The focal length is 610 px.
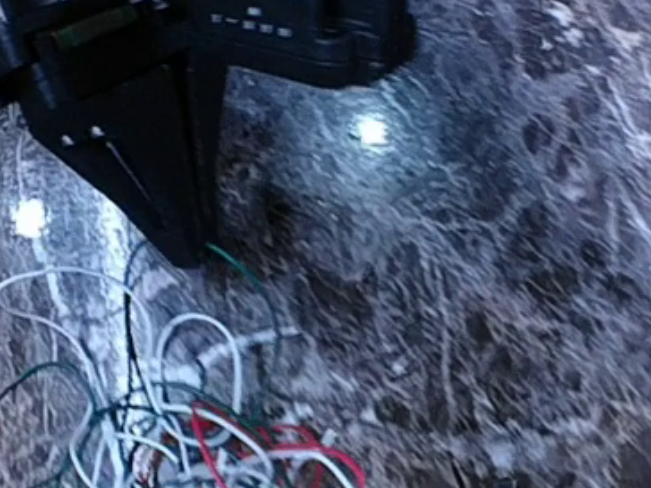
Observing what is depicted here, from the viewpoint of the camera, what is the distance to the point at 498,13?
269 mm

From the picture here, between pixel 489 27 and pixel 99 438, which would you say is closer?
pixel 99 438

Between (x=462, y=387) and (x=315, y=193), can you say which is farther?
(x=315, y=193)

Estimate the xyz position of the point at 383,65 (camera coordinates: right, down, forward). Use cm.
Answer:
(1.3, -3.9, 13.1)

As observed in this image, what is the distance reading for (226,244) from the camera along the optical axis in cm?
24.6

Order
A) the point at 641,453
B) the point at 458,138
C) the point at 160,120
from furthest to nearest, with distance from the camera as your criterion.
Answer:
the point at 458,138
the point at 641,453
the point at 160,120

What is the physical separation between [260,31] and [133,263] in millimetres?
143

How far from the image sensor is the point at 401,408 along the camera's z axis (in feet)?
0.73

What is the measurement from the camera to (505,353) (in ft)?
0.74

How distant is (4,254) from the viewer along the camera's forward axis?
0.25 meters

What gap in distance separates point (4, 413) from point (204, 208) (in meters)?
0.13

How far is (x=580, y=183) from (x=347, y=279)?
0.11m

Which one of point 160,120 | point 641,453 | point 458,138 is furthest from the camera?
point 458,138

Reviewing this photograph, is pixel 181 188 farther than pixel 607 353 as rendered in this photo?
No

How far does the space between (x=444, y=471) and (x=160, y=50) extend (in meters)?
0.17

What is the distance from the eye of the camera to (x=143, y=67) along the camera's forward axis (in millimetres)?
172

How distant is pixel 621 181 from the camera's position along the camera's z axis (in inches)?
9.45

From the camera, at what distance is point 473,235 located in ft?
0.78

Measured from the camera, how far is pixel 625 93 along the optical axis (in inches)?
9.90

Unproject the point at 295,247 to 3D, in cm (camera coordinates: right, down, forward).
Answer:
(-1.2, 0.1, 24.3)

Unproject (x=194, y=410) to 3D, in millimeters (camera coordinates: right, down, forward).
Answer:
(-51, 64, 228)

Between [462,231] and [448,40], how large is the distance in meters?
0.09

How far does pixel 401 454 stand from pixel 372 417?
18mm
